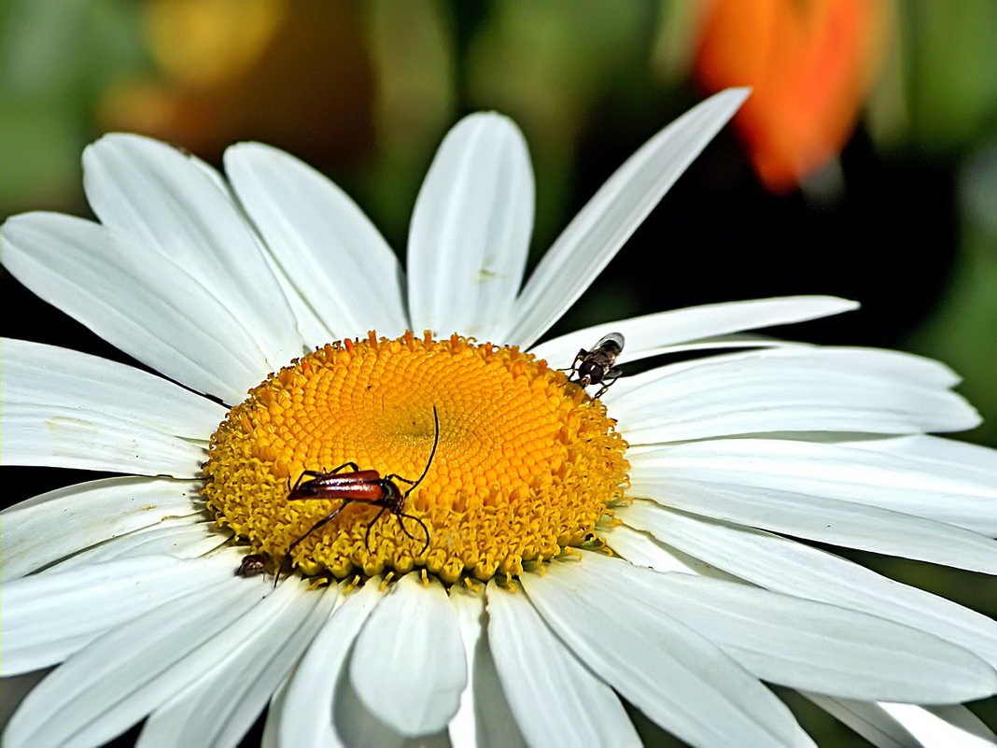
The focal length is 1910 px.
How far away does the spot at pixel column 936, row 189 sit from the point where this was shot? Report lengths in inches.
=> 5.5in
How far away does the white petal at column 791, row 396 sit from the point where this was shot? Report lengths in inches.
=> 4.5in
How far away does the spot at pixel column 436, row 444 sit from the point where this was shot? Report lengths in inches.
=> 4.2in
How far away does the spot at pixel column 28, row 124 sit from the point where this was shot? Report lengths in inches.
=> 5.7in
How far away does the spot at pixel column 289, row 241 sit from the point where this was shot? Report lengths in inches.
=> 4.9in
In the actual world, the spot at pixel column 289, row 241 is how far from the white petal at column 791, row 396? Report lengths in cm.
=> 3.4cm
